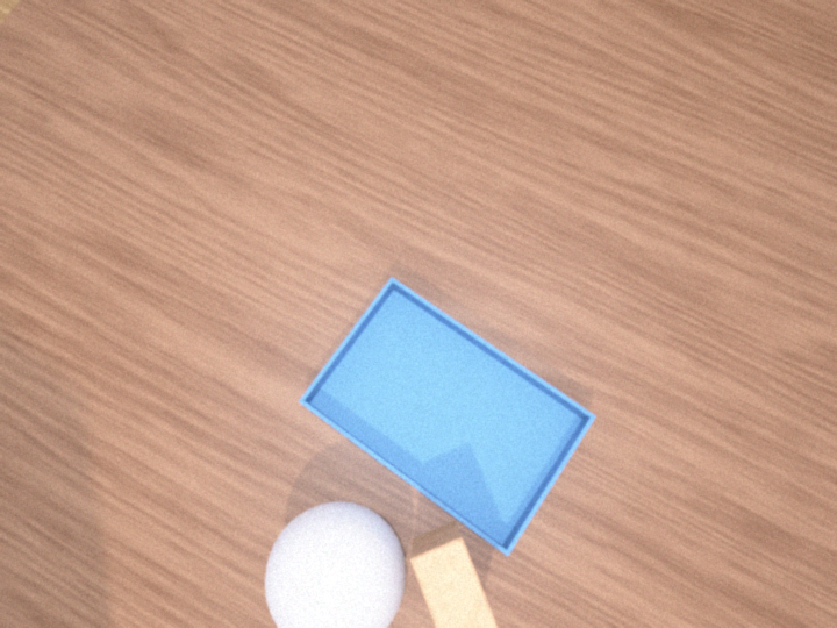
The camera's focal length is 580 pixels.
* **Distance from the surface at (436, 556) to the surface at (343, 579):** 3.5 centimetres
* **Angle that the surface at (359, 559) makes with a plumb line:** 56°
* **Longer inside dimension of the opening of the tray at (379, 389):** 11.1 centimetres
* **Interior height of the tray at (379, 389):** 1.4 centimetres
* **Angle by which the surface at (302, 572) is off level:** 23°
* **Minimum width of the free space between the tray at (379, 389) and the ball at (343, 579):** 1.9 centimetres
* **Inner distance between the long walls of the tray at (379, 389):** 6.9 centimetres
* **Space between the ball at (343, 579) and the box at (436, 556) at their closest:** 0.4 centimetres
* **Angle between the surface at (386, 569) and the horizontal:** 52°
